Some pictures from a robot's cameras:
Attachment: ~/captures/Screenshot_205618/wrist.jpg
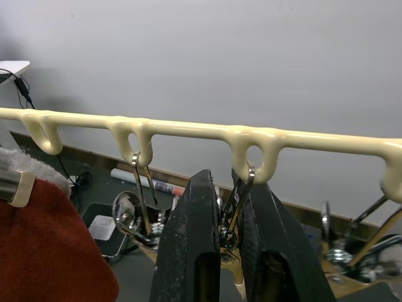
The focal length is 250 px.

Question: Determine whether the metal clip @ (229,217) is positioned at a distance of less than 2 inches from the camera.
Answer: no

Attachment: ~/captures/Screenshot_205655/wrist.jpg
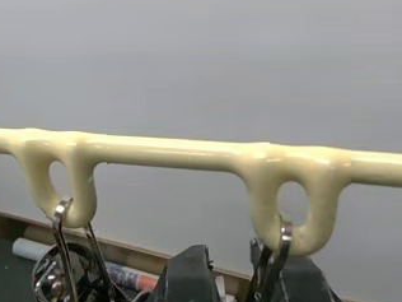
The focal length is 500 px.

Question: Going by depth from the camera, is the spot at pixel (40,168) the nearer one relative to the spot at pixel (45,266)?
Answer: yes

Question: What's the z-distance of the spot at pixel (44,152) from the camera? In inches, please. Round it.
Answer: In this image, the depth of the spot at pixel (44,152) is roughly 3 inches.

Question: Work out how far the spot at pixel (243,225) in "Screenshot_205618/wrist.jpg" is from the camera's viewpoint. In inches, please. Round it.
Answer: The distance from the camera to the spot at pixel (243,225) in "Screenshot_205618/wrist.jpg" is 3 inches.

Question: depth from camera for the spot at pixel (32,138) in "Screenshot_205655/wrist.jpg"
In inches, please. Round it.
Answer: The distance from the camera to the spot at pixel (32,138) in "Screenshot_205655/wrist.jpg" is 3 inches.

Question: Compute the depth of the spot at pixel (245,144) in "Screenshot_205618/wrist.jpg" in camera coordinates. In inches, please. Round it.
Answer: The depth at the spot at pixel (245,144) in "Screenshot_205618/wrist.jpg" is 3 inches.

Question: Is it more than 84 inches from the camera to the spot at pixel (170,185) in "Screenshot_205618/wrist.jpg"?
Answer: no

